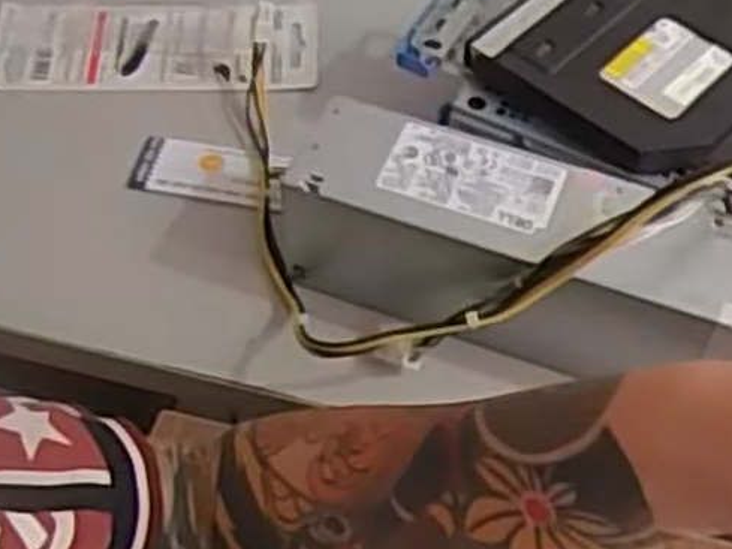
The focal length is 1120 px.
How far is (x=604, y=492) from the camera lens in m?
0.302

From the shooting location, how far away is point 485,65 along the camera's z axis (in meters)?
0.578

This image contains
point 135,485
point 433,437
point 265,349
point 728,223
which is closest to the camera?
point 433,437

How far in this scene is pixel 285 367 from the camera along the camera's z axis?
1.751ft

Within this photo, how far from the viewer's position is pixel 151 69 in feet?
2.196

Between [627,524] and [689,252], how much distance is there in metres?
0.226

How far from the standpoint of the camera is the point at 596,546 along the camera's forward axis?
315 millimetres

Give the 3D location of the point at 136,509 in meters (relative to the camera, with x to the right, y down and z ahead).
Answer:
(-0.077, 0.080, 0.386)

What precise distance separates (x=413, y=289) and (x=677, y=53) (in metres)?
0.184

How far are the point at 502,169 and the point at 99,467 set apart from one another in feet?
0.751

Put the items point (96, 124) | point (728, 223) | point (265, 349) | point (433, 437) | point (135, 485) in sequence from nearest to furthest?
point (433, 437), point (135, 485), point (728, 223), point (265, 349), point (96, 124)

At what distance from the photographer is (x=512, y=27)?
58.0 centimetres

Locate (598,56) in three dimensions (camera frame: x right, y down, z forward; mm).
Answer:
(119, -112, 571)

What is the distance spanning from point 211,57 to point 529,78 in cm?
20.0

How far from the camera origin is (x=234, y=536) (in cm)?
39.3

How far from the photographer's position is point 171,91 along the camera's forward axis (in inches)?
25.82

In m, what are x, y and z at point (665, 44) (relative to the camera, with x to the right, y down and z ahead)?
(0.156, -0.120, 0.577)

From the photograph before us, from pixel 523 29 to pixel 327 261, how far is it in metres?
0.160

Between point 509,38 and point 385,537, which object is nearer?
point 385,537

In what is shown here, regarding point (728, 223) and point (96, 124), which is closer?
point (728, 223)

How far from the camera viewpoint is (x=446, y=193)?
0.503 meters

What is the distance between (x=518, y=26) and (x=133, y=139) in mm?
219

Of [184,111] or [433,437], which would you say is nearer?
[433,437]
